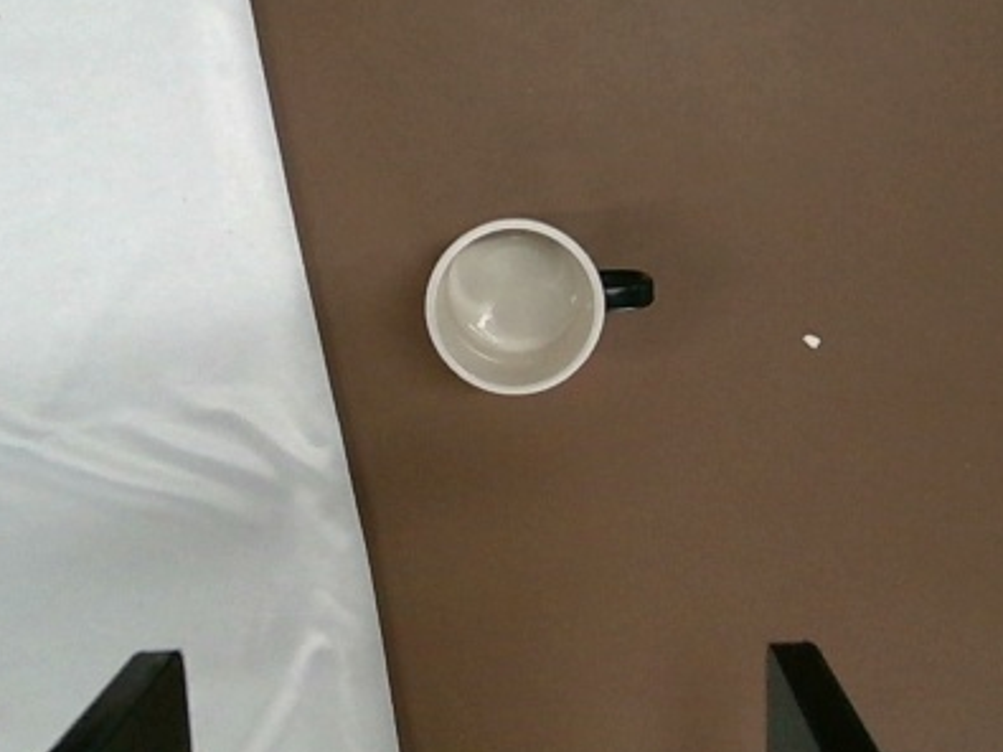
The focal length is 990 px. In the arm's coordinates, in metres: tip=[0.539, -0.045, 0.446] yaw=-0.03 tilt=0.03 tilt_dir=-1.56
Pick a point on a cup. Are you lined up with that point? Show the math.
Cup: at (519, 301)
Going straight down, the gripper lands at: (519, 295)
Error right in the image ~ 0.000 m
Error up in the image ~ -0.004 m
Image right, in the arm's axes = (cos(yaw), sin(yaw)) = (cos(-0.03), sin(-0.03)) = (1.000, -0.030)
Image up, in the arm's axes = (-sin(yaw), cos(yaw)) = (0.030, 1.000)
Move = error right * image right + error up * image up = 0.000 * (1.000, -0.030) + (-0.004) * (0.030, 1.000) = (0.000, -0.004) m
Goal = tip + move = (0.539, -0.045) + (0.000, -0.004) = (0.539, -0.049) m
Distance to move = sqrt(0.000**2 + (-0.004)**2) = 0.004 m
Lined up (within 0.02 m)? 0.004 < 0.02, so yes
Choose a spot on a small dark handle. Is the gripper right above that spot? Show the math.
Small dark handle: at (631, 288)
Going straight down, the gripper lands at: (519, 295)
Error right in the image ~ 0.063 m
Error up in the image ~ 0.011 m
Image right, in the arm's axes = (cos(yaw), sin(yaw)) = (cos(-0.03), sin(-0.03)) = (1.000, -0.030)
Image up, in the arm's axes = (-sin(yaw), cos(yaw)) = (0.030, 1.000)
Move = error right * image right + error up * image up = 0.063 * (1.000, -0.030) + 0.011 * (0.030, 1.000) = (0.063, 0.009) m
Goal = tip + move = (0.539, -0.045) + (0.063, 0.009) = (0.602, -0.036) m
Distance to move = sqrt(0.063**2 + 0.009**2) = 0.064 m
Lined up (within 0.02 m)? 0.064 >= 0.02, so no
